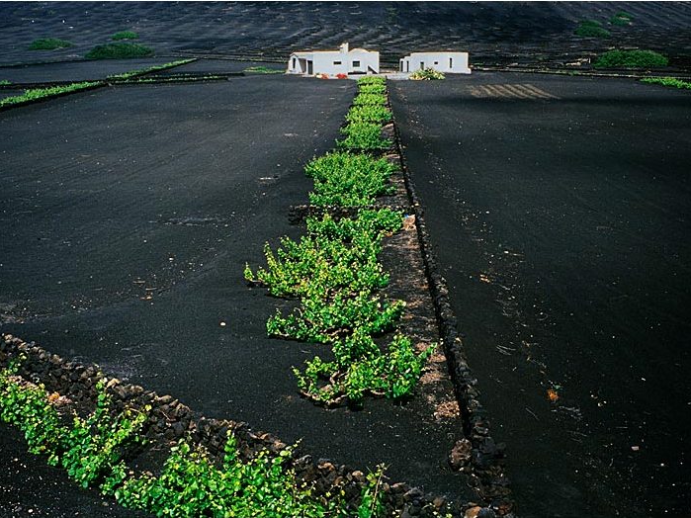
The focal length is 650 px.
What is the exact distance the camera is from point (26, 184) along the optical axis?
19329 mm

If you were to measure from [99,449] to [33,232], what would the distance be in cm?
931

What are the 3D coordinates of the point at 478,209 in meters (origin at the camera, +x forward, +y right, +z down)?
(16.16, 3.30, -1.24)

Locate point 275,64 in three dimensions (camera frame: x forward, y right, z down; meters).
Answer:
(75.13, -8.05, -22.30)

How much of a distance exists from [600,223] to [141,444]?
11.5m

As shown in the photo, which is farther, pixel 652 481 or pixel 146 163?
pixel 146 163

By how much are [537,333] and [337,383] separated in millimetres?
3387

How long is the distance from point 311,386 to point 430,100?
118ft

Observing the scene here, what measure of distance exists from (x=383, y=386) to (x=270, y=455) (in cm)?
176

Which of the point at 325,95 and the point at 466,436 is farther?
the point at 325,95

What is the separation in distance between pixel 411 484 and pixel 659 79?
51880mm

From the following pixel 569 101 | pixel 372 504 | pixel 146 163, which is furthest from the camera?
pixel 569 101

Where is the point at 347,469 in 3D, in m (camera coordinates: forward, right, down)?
(6.40, 0.02, 2.06)

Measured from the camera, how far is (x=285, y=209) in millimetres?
16232

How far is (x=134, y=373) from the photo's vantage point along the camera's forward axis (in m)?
8.88

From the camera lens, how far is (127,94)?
44.0 meters

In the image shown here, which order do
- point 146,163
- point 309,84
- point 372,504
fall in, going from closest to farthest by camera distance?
point 372,504
point 146,163
point 309,84

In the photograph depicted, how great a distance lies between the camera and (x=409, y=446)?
7.28m

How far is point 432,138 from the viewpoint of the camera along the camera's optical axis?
26.3 meters

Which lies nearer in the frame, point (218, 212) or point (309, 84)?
point (218, 212)

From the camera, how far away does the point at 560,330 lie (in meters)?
9.90

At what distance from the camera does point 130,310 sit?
10.7m

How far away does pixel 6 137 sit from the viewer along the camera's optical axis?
27.2 meters
